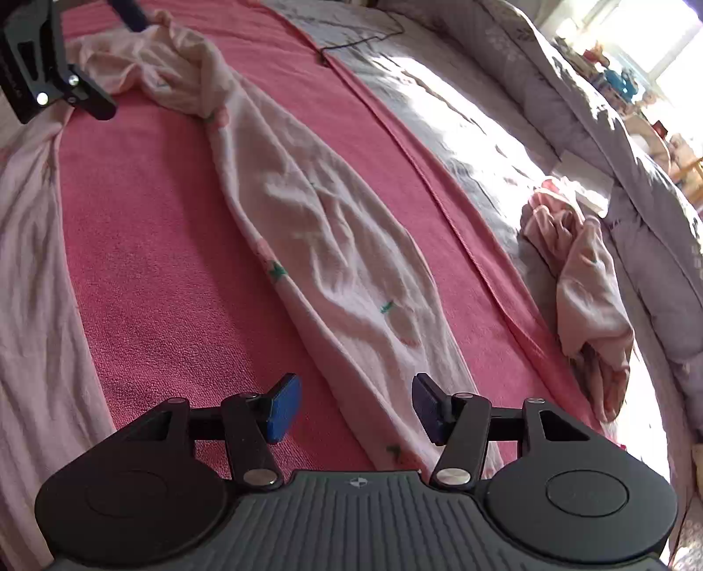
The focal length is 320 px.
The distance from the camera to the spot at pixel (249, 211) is 20.6 centimeters.
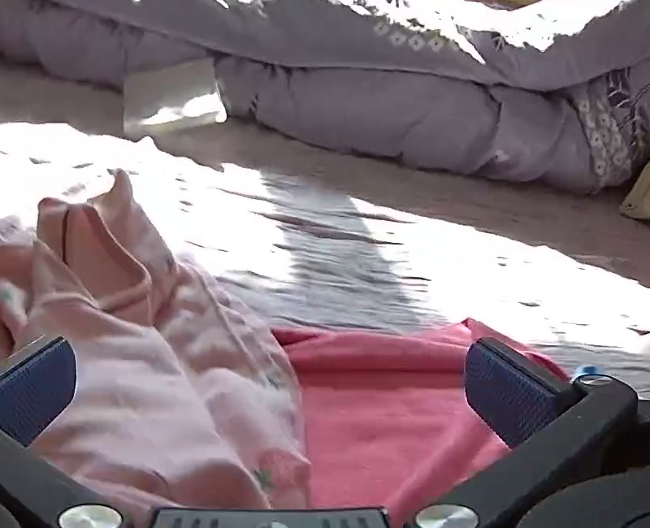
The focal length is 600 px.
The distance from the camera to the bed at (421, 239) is 67.9 centimeters.
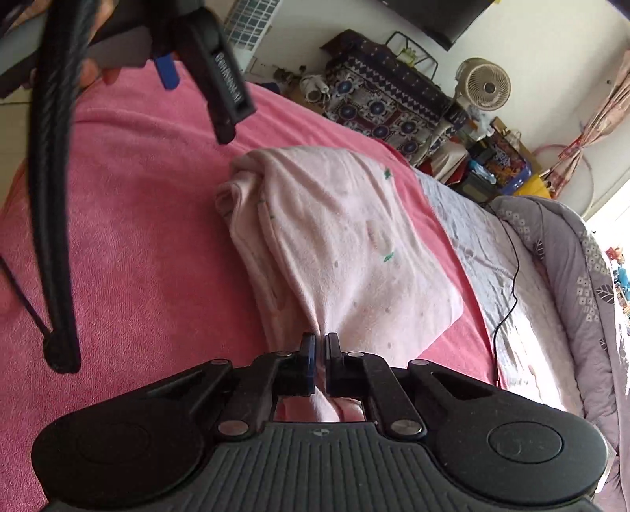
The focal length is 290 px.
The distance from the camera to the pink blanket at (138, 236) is 16.9 centimeters.
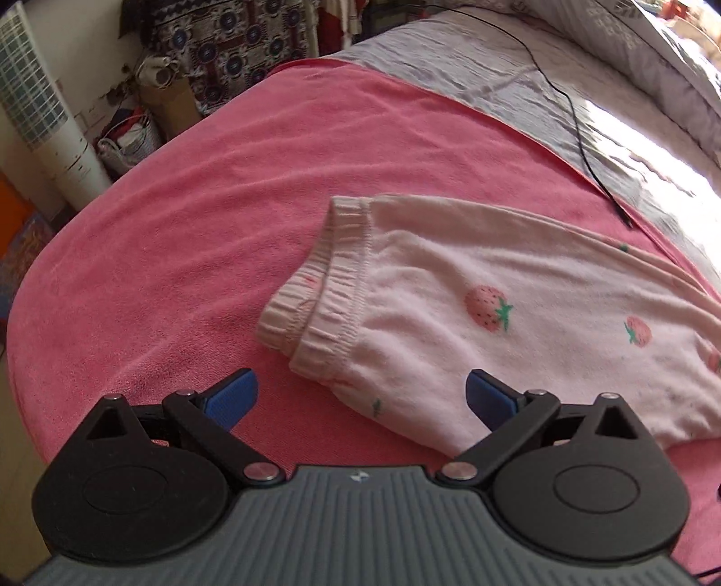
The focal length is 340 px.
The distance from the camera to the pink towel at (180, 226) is 23.3 centimeters.
